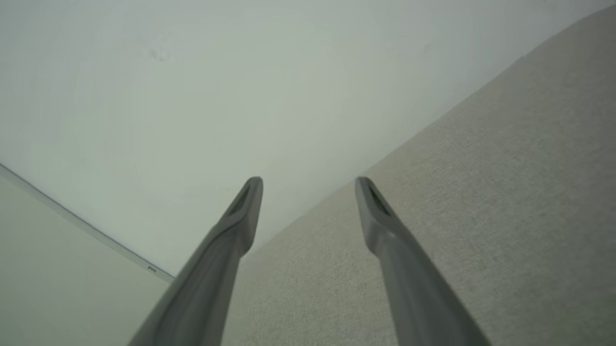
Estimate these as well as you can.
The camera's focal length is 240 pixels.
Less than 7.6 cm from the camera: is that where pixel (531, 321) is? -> No.
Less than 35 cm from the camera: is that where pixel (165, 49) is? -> No.
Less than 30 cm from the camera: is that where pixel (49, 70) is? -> No.
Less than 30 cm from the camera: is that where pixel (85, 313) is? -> No.
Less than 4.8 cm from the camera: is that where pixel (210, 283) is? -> No.
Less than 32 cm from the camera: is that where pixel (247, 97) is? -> No.
